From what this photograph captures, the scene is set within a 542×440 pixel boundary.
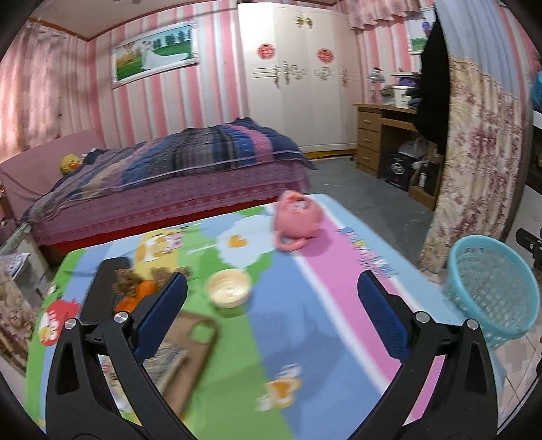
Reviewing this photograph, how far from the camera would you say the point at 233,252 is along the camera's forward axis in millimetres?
347

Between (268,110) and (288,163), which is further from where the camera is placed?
(268,110)

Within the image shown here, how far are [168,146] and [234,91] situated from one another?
1721 millimetres

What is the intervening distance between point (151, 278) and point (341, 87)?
282.8 centimetres

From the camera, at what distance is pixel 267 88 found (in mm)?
2062

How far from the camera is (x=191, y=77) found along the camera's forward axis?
2.240 m

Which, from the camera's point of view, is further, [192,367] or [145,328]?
[192,367]

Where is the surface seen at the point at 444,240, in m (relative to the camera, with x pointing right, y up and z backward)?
(0.723, -0.104, -0.643)

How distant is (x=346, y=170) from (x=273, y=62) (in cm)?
150.0

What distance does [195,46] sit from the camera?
6.574 ft

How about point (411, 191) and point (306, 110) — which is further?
point (306, 110)

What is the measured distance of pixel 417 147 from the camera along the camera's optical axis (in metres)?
1.436

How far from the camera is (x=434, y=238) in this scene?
0.684m

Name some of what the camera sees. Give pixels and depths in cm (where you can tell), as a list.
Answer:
- small cream bowl [229,288]: 26.9 cm
- brown phone case [190,352]: 19.0 cm
- blue basket [491,291]
- table [305,338]: 20.5 cm
- pink piggy bank [298,220]: 33.1 cm

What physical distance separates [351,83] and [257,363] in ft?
9.821

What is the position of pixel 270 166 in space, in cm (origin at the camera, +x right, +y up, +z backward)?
(-0.2, 25.3, -105.1)

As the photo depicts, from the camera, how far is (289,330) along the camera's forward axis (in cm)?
21.7

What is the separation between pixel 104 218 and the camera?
3.039 feet
